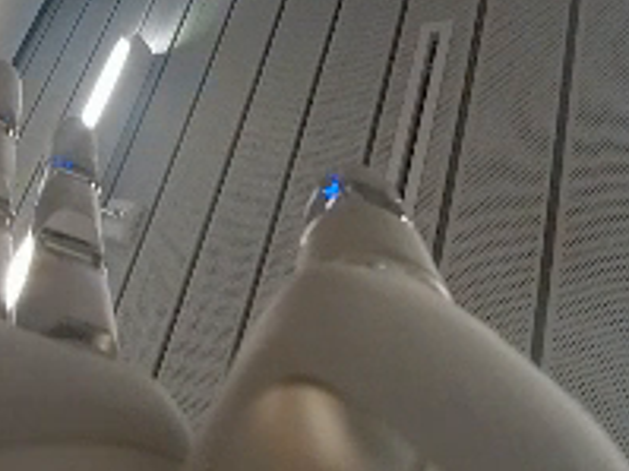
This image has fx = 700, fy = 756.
(1) Point (551,314) — depth? [m] No need to be exact.
Solution: around 1.5 m
(2) Length of the straight line joining point (219,320) and point (551,96)? [m] No need to be exact.
Solution: around 0.8 m
(3) What's the camera depth reading for point (191,175)? [m] No need to be exact.
Solution: around 1.9 m
(4) Measure the straight-line distance from point (627,368) to point (210,96). [m] No need to be exact.
Solution: around 1.1 m
(5) Say which is more distant from the camera: point (504,292) or point (210,96).
Solution: point (210,96)
(6) Point (219,320) is how far from the camera? [m] No need to be exact.
Solution: around 1.7 m
